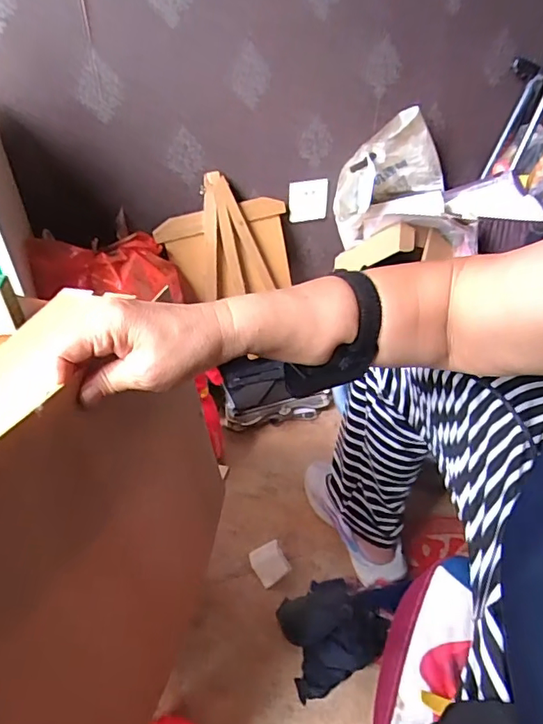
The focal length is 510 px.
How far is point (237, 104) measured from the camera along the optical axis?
98.6 centimetres

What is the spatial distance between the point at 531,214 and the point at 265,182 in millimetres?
589

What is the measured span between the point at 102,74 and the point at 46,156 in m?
0.177

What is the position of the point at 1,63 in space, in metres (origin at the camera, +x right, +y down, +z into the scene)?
(-0.434, -0.479, 0.821)

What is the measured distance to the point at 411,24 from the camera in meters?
0.959

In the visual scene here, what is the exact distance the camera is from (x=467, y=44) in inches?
42.15

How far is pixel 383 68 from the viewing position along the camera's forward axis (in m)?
1.021

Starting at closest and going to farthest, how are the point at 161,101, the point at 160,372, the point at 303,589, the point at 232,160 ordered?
the point at 160,372, the point at 303,589, the point at 161,101, the point at 232,160

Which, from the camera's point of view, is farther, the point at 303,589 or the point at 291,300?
the point at 303,589

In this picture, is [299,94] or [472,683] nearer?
[472,683]

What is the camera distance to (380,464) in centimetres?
72.5

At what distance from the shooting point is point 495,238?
1.149 m

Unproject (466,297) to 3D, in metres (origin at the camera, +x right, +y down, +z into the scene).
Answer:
(0.144, -0.048, 0.378)

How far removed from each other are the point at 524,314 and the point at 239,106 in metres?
0.831

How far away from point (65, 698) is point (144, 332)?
237 mm

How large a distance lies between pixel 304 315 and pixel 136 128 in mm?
754

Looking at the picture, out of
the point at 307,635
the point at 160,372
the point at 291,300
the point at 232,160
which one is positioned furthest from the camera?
the point at 232,160

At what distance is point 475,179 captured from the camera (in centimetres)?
121.3

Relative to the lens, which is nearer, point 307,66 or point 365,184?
point 307,66

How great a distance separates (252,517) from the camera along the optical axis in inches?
36.29

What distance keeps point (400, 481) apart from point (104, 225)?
2.432 feet

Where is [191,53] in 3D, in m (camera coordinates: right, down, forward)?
(-0.140, -0.537, 0.890)

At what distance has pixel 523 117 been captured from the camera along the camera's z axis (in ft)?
3.665
